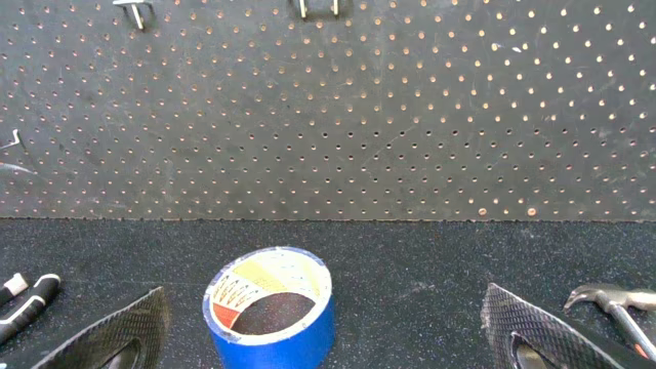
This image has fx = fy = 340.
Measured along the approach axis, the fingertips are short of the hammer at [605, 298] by 12 cm.
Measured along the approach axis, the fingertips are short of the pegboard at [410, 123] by 24 cm.
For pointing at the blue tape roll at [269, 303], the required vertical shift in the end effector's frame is down.
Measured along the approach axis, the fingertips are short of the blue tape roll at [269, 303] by 14 cm.
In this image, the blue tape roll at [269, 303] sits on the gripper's left.
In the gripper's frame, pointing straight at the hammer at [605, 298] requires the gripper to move down.
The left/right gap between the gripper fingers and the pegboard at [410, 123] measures 8 cm right.
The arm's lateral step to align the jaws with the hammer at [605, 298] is 22 cm right.
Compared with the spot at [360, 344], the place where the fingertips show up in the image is higher.
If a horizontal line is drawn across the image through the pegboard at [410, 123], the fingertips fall below it.
